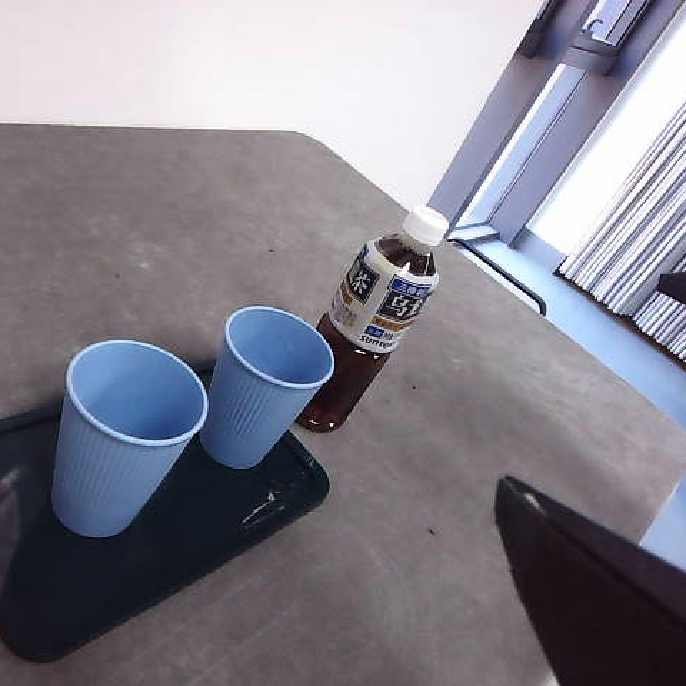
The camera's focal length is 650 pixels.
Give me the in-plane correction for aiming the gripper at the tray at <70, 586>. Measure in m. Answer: left: 0.112 and down: 0.200
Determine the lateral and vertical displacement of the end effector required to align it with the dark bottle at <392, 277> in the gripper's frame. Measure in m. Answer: right: 0.096 and down: 0.049
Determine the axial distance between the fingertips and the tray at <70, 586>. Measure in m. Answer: 0.207
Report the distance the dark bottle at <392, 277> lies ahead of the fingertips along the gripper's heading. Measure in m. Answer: 0.352
